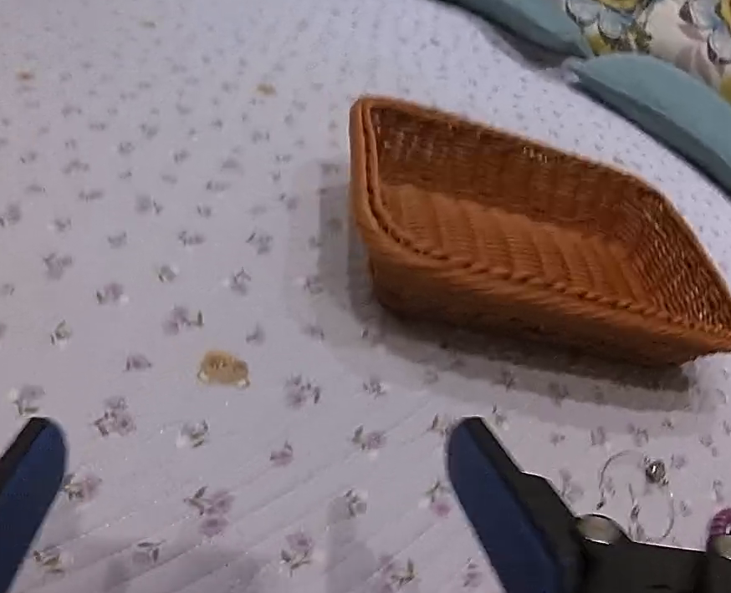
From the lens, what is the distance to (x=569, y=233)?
0.404m

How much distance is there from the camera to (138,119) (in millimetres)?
349

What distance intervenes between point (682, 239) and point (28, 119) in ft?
1.711

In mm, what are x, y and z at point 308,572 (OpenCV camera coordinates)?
(-16, 97, 162)

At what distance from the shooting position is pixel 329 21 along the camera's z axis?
70.6 cm

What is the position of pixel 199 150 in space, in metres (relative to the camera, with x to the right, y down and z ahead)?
(-0.115, -0.103, 0.341)

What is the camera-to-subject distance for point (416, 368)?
255mm

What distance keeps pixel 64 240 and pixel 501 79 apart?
0.686m

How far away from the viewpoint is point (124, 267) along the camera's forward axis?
0.236 meters

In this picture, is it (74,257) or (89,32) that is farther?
(89,32)

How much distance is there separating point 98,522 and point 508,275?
201mm

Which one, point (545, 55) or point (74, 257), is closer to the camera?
point (74, 257)

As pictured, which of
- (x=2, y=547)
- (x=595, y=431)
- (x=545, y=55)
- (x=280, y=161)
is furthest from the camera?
(x=545, y=55)

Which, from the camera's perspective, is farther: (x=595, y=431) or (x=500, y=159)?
(x=500, y=159)

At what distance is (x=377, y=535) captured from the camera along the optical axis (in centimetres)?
18.3

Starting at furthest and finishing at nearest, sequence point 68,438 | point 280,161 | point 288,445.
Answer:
point 280,161, point 288,445, point 68,438

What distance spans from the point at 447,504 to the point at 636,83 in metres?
0.828

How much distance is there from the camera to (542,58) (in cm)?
84.7

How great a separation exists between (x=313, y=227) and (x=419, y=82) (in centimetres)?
36.9

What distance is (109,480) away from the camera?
15.9cm

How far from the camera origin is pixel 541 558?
7.3cm

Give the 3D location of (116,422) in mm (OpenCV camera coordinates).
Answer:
(-93, 49, 177)

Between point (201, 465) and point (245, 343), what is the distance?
0.067 metres
